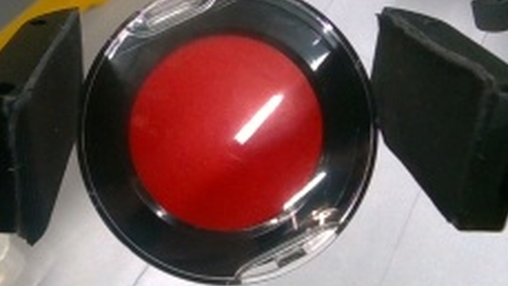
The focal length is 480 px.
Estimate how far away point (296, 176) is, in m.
0.09
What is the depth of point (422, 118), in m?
0.09
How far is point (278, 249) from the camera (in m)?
0.09
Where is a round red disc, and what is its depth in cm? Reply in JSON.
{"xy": [225, 123], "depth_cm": 8.8}
